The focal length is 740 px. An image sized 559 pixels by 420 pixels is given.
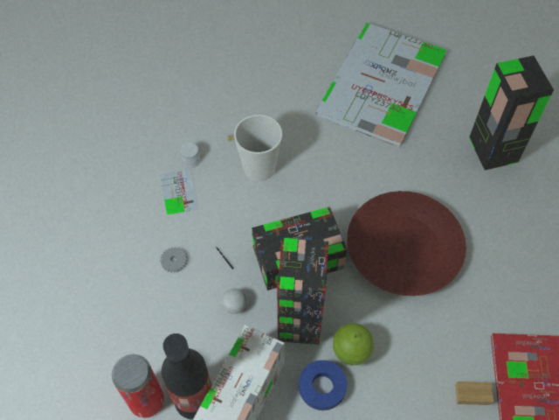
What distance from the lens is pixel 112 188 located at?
4.213 feet

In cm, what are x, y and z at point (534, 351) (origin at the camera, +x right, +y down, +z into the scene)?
(38.8, 21.5, 112.0)

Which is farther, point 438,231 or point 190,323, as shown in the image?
point 438,231

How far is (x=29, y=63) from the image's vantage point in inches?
56.33

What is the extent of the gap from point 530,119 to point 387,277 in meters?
0.346

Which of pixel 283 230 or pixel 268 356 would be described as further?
pixel 283 230

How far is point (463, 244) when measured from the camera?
120.6 centimetres

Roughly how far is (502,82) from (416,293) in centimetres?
35.8

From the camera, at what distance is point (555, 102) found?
1378 millimetres

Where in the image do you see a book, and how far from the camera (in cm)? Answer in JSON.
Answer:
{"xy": [381, 84], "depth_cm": 138.4}

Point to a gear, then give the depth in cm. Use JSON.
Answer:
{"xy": [175, 264], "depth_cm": 120.0}

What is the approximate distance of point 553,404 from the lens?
1079 mm

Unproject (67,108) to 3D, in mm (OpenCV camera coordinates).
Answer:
(-396, -190, 1375)

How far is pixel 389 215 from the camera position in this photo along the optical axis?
4.095ft

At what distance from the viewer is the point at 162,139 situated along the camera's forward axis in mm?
1337

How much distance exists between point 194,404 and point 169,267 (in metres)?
0.259

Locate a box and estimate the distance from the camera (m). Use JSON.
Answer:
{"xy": [301, 290], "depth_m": 0.969}

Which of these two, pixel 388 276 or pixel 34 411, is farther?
pixel 388 276

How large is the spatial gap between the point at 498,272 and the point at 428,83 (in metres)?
0.394

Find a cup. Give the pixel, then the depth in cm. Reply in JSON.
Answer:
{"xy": [258, 140], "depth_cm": 128.4}

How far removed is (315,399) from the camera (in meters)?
1.076
